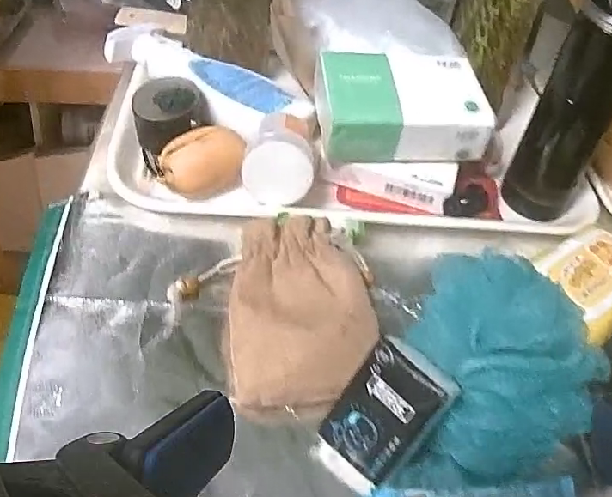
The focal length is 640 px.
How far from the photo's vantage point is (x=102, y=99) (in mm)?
787

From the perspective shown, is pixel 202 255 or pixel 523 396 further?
pixel 202 255

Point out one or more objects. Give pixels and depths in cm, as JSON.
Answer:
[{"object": "white tray", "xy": [144, 190], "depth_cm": 48.7}, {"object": "dark packet", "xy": [389, 409], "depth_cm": 33.1}, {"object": "silver mat", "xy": [119, 318], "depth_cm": 41.3}, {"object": "black flask", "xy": [578, 95], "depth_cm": 45.4}, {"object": "tan drawstring pouch", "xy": [299, 318], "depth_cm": 39.9}, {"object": "teal bath pouf", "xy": [510, 361], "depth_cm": 32.2}]

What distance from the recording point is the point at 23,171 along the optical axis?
85.8 centimetres

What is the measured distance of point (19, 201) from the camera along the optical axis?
890 mm

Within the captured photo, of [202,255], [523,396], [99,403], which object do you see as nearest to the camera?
[523,396]

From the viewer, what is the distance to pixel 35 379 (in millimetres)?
371

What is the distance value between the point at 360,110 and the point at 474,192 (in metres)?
0.120

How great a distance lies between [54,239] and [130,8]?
32.6cm

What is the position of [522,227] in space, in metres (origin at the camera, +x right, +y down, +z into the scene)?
(0.178, -0.018, 0.506)

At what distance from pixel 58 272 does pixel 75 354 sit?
73mm

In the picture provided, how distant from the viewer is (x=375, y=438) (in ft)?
1.098

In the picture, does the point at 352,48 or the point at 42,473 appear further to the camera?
the point at 352,48

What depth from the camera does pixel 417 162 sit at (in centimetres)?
50.9

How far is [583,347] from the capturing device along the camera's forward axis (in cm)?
33.0

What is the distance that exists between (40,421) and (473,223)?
0.353m

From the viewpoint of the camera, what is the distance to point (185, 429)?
114 mm

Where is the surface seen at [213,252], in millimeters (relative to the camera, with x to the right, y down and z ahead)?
(-68, 3, 463)
